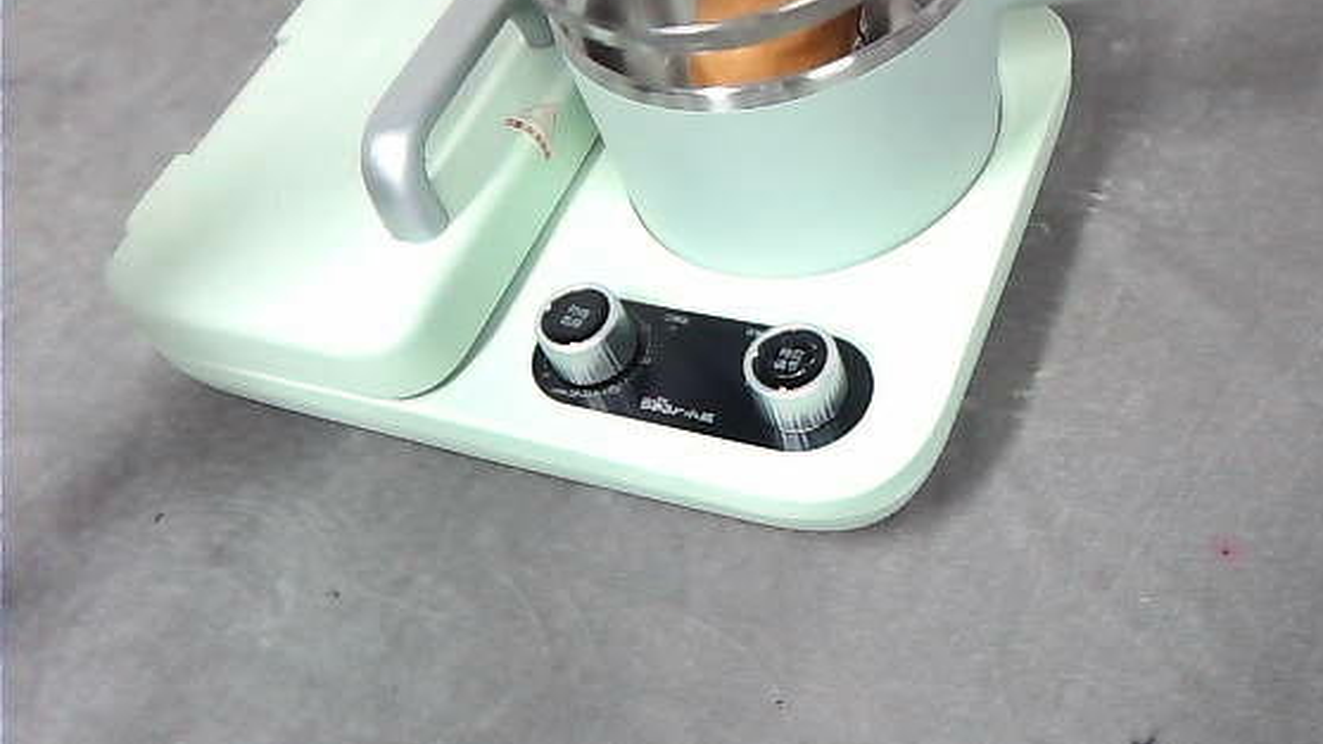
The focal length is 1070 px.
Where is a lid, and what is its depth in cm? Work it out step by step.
Position in the image: (262, 260)
Opposite edges: (231, 365), (508, 27)
Span in pixels = √((508 − 231)² + (365 − 27)²) = 437 px
Physical span ≈ 17.7 cm
Distance from the camera = focal length × physical span ÷ span in pixels = 1070 × 17.7 ÷ 437 = 43.3 cm
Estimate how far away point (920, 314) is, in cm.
38.6
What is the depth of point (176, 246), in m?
0.442
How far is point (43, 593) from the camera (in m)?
0.483
